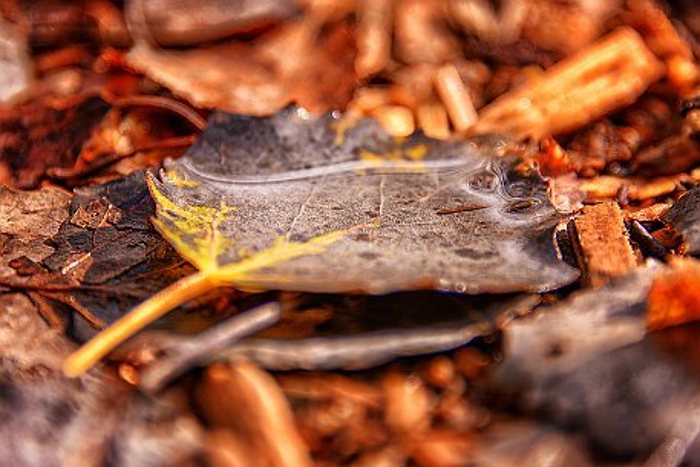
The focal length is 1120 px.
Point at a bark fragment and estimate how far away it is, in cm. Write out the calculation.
Location: (602, 244)
Edges: (596, 204), (607, 282)
Apparent size = √((607 − 596)² + (282 − 204)²) = 79 px
Real size ≈ 1.1 cm
Depth = focal length × real size / apparent size = 1120 × 1.1 / 79 = 15.6 cm
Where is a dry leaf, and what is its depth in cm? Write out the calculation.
Location: (346, 213)
Edges: (158, 222), (553, 209)
Apparent size = √((553 − 158)² + (222 − 209)²) = 395 px
Real size ≈ 5.6 cm
Depth = focal length × real size / apparent size = 1120 × 5.6 / 395 = 15.9 cm
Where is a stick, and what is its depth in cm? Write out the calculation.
Location: (206, 345)
Edges: (140, 383), (279, 305)
Apparent size = √((279 − 140)² + (383 − 305)²) = 159 px
Real size ≈ 2.0 cm
Depth = focal length × real size / apparent size = 1120 × 2.0 / 159 = 14.1 cm
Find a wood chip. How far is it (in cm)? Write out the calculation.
Location: (576, 89)
Edges: (472, 132), (653, 54)
Apparent size = √((653 − 472)² + (132 − 54)²) = 197 px
Real size ≈ 3.8 cm
Depth = focal length × real size / apparent size = 1120 × 3.8 / 197 = 21.6 cm
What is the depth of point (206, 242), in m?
0.15
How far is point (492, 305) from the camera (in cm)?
14.1
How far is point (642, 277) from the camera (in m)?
0.14
